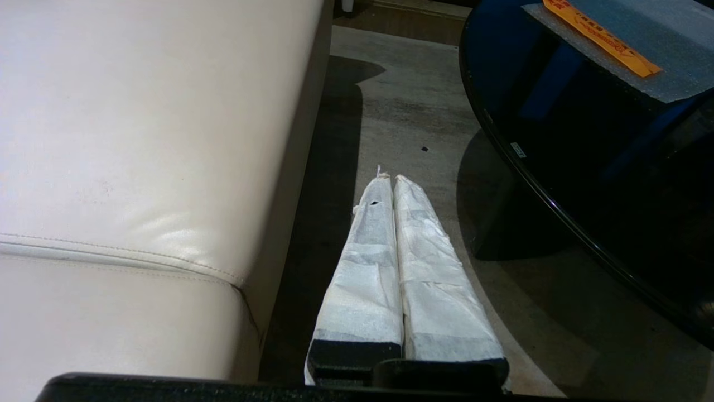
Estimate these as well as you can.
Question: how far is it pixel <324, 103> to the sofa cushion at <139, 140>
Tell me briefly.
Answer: Approximately 0.79 meters.

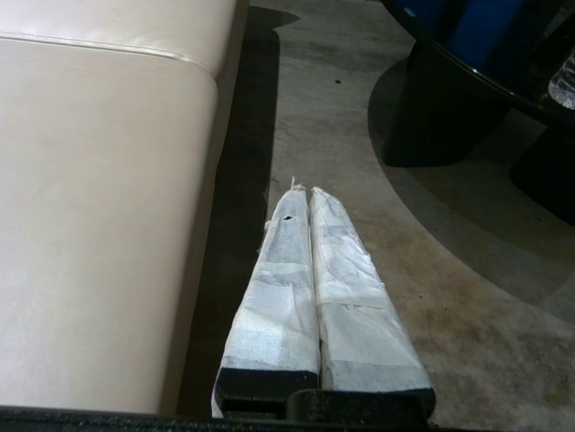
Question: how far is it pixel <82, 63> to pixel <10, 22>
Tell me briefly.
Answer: Approximately 0.13 meters.

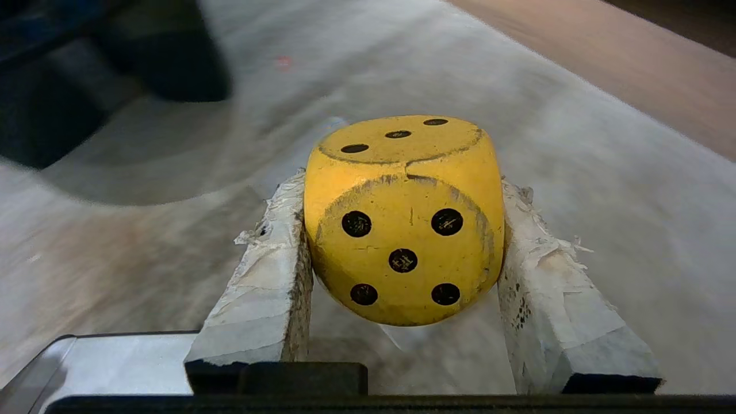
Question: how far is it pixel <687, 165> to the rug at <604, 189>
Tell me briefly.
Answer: Approximately 0.20 meters.

